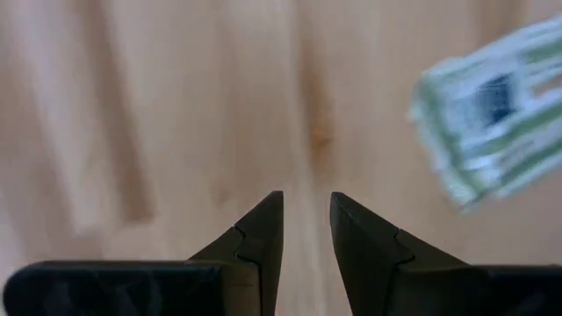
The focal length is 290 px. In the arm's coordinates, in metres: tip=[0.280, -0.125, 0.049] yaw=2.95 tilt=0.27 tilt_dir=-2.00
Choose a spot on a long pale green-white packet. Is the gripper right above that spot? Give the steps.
Long pale green-white packet: at (486, 109)
Where the gripper would land: (295, 187)
Error right in the image ≈ 0.104 m
Error up in the image ≈ 0.043 m
Image right, in the arm's axes = (cos(yaw), sin(yaw)) = (cos(2.95), sin(2.95)) = (-0.982, 0.190)
Image up, in the arm's axes = (-sin(yaw), cos(yaw)) = (-0.190, -0.982)
Move = error right × image right + error up × image up = 0.104 × (-0.982, 0.190) + 0.043 × (-0.190, -0.982) = (-0.110, -0.022) m
New position = tip + move = (0.280, -0.125) + (-0.110, -0.022) = (0.170, -0.147) m
Length of the move = √((-0.110)² + (-0.022)²) = 0.112 m
Lined up (within 0.02 m)? 0.112 ≥ 0.02, so no
